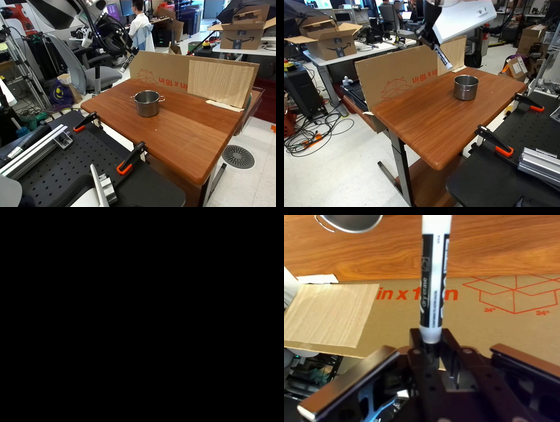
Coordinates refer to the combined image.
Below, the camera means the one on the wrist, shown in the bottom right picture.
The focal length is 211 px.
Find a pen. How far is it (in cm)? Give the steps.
Pixel: (433, 281)
Endpoints: (421, 282), (445, 284)
Size in the image = √((445 − 421)² + (284 − 282)²) = 24 px
Physical size ≈ 1.6 cm
Distance = focal length × physical size / size in the image = 211 × 1.6 / 24 = 14.1 cm
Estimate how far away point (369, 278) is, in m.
0.439
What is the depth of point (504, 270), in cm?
33.2
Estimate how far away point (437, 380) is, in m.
0.095
